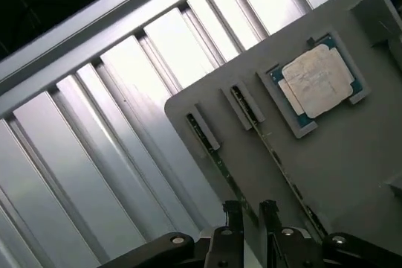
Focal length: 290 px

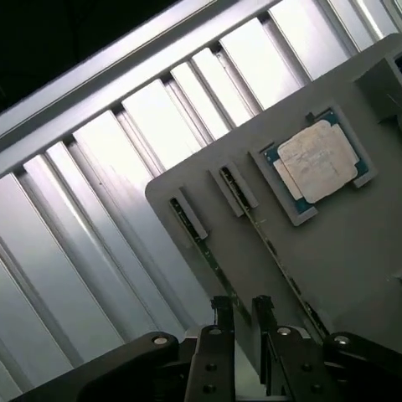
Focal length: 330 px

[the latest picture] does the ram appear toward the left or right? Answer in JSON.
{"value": "right"}
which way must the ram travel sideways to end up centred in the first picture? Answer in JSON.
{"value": "left"}
